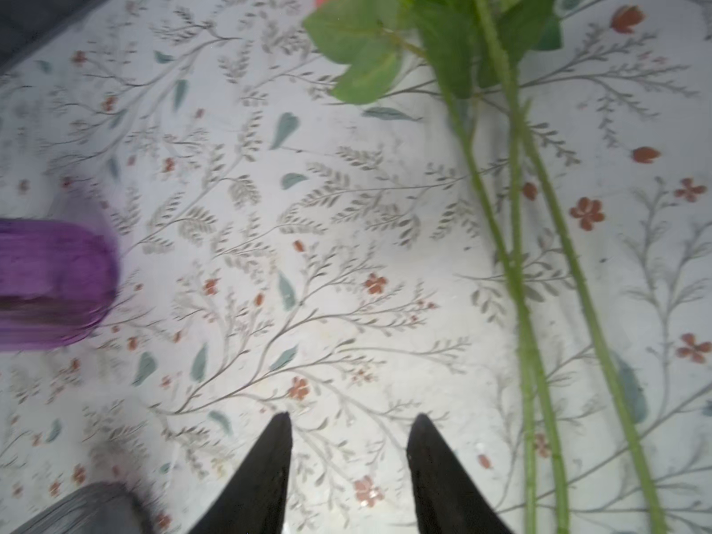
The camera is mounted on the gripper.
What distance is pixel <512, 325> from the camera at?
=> About 17.9 centimeters
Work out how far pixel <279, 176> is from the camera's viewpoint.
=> About 23.1 centimeters
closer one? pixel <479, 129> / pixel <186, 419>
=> Pixel <479, 129>
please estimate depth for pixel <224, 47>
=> About 25.3 centimeters
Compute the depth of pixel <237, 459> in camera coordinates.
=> About 22.9 centimeters
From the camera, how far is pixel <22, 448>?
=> About 30.2 centimeters
